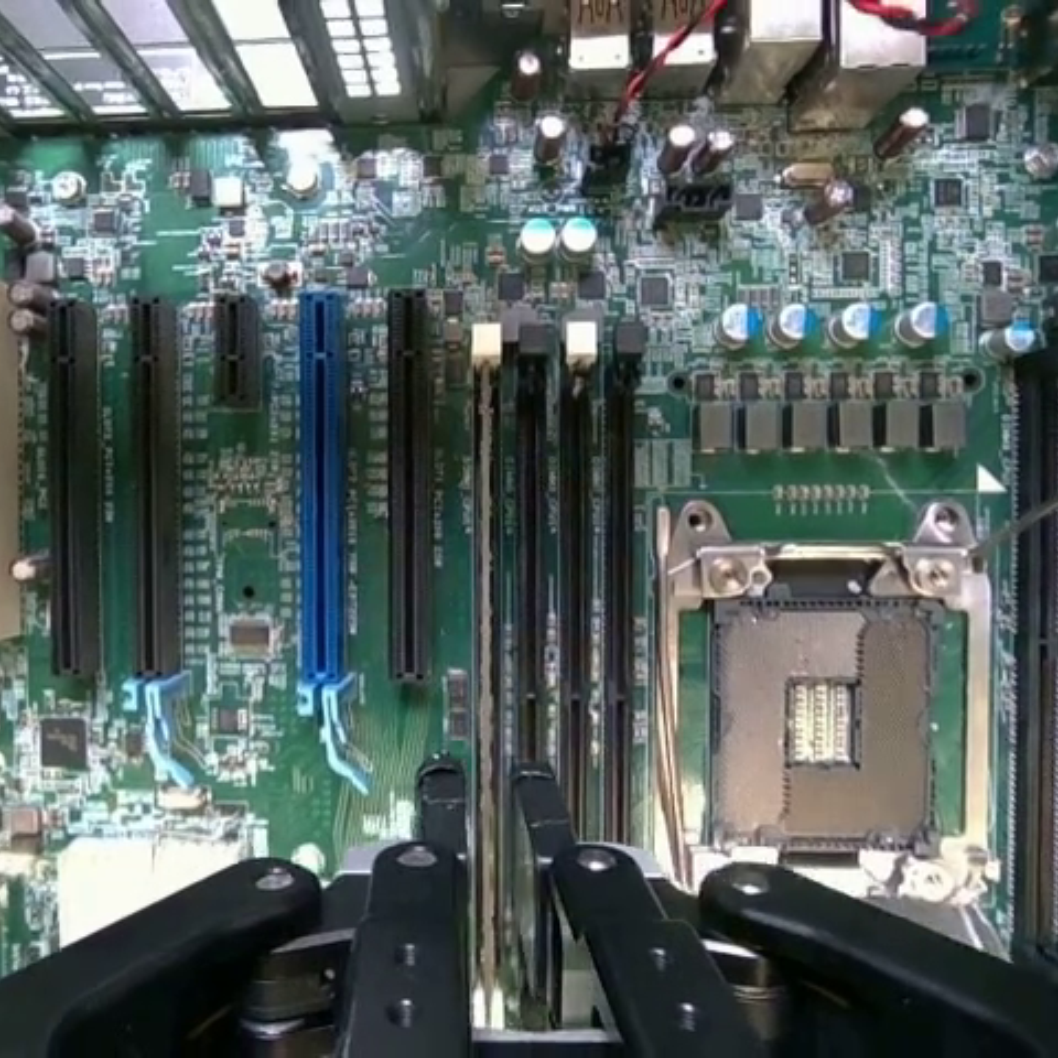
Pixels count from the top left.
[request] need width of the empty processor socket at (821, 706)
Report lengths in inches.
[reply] 1.9 in.
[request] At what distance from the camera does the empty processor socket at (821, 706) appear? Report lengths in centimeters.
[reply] 20.0 cm.
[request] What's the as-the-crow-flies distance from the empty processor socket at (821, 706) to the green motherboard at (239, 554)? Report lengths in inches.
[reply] 5.6 in.
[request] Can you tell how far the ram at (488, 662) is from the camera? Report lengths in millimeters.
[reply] 203 mm.
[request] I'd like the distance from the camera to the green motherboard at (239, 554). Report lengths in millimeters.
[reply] 210 mm.
